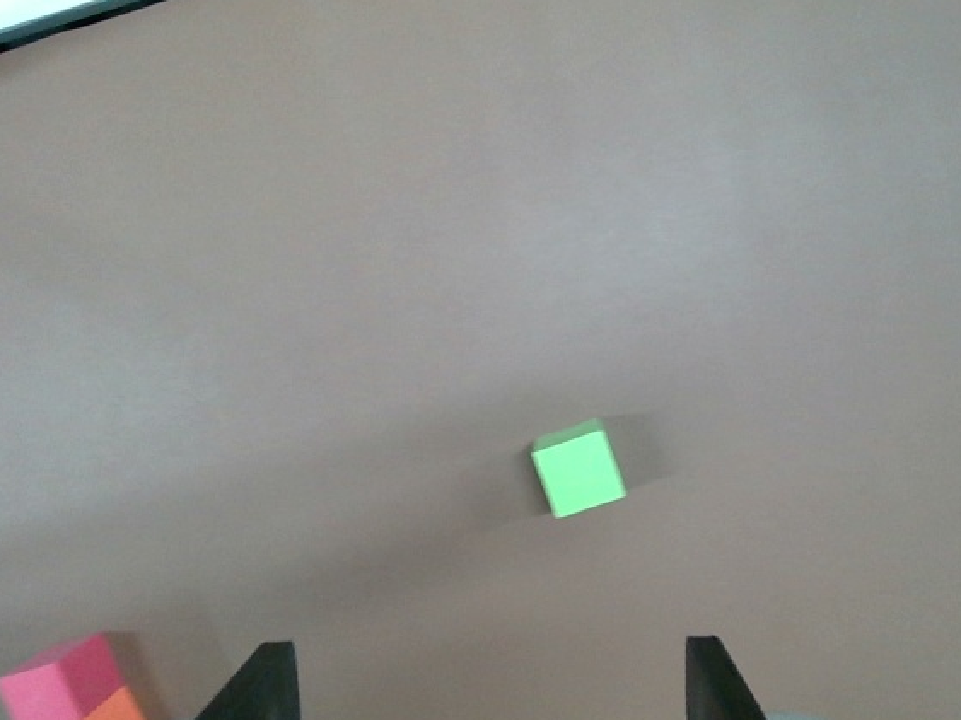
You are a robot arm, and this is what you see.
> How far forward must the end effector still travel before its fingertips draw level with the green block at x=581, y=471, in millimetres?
I'd say 380 millimetres.
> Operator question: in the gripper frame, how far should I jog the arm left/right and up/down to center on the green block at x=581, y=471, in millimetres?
You'd move 49 millimetres to the right and 38 millimetres down.
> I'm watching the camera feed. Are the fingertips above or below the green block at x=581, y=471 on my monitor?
The fingertips appear below the green block at x=581, y=471 in the picture.
